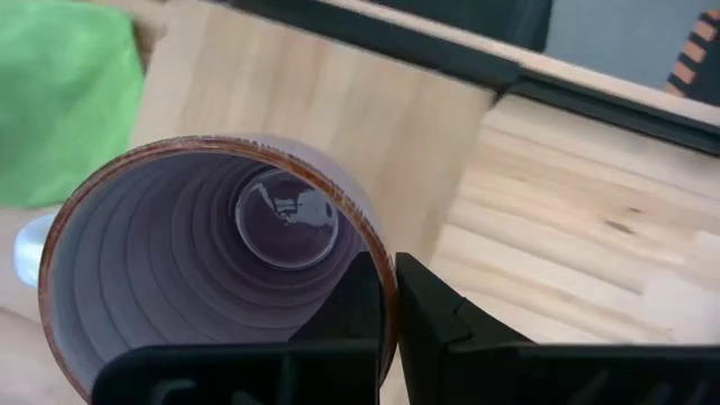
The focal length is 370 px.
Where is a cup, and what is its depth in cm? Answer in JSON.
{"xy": [216, 248], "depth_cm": 14.8}
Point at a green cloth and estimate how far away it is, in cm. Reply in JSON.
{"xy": [71, 69], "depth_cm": 37.8}
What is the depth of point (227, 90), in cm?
22.9
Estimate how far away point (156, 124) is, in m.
0.235
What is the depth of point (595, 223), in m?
0.331
